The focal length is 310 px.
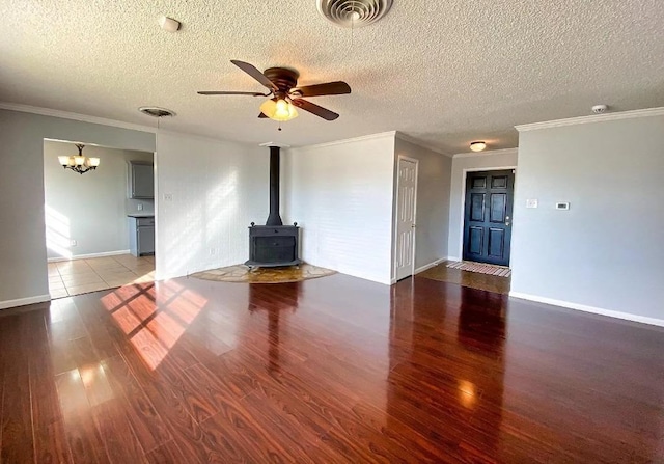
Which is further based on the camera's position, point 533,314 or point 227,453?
point 533,314

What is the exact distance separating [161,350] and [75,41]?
244cm

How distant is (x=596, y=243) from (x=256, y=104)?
4363mm

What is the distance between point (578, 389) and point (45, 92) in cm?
548

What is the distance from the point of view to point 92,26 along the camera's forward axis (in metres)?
1.99

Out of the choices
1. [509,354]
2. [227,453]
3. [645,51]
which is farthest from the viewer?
[509,354]

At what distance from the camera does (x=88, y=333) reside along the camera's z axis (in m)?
3.03

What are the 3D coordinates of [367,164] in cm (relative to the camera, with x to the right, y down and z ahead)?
(59, -112, 518)

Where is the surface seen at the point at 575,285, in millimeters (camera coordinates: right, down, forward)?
(3095, 686, 3979)

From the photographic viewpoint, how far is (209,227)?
5.68m

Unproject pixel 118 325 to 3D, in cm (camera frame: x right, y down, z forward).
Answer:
(-221, 97, 325)

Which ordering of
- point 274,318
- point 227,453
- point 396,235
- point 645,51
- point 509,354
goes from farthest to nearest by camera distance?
point 396,235
point 274,318
point 509,354
point 645,51
point 227,453

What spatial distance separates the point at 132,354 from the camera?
2656 mm

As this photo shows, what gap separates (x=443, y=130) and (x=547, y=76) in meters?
2.00

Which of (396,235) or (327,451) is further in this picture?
(396,235)

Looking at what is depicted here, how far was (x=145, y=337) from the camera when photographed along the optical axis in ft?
9.73

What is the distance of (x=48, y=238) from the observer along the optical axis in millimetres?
6148

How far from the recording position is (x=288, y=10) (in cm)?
179

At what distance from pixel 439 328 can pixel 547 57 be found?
8.38 ft

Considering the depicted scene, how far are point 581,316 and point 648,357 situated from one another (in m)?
1.01

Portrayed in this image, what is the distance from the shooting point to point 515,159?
6172mm

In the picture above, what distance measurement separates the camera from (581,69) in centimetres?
245

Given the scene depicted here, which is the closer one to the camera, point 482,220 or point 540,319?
point 540,319
